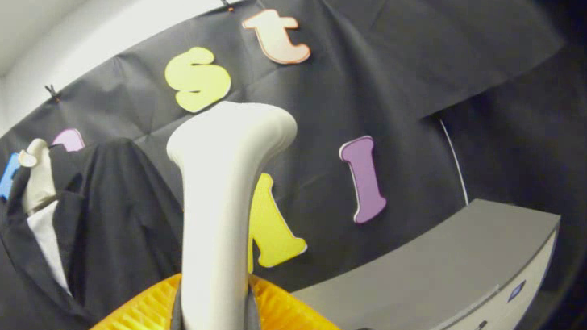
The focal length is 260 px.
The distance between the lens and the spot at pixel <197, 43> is 79 cm.
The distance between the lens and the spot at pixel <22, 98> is 104 cm.
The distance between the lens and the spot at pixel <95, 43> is 109 cm.
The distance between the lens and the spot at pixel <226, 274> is 11 cm.
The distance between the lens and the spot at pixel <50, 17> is 101 cm.
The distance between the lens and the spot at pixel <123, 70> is 77 cm.
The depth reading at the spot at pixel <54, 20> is 108 cm.
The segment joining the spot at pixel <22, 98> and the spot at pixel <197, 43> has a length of 164 cm.
